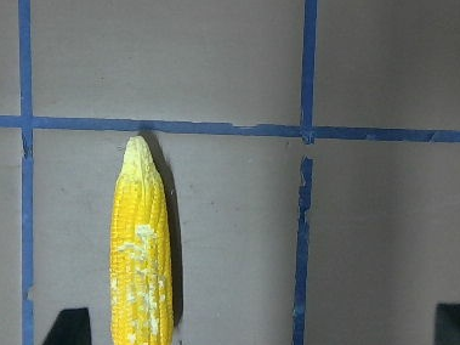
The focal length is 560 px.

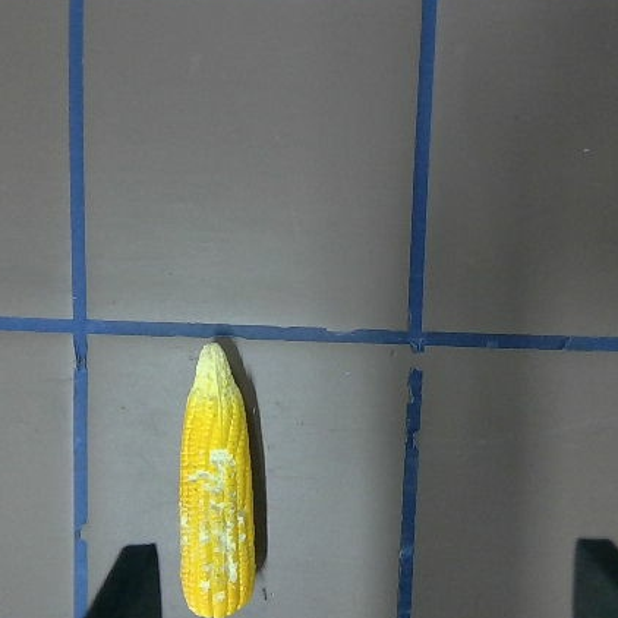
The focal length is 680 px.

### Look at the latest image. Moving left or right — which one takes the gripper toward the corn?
Left.

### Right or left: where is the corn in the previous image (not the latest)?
Left.

